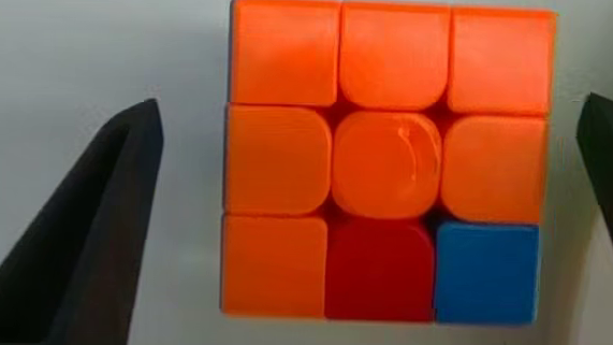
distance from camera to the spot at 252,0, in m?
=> 0.118
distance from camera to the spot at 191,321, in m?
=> 0.179
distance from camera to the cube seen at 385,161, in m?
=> 0.121
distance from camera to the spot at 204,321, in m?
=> 0.179
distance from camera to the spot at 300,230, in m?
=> 0.122
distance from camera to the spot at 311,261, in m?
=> 0.122
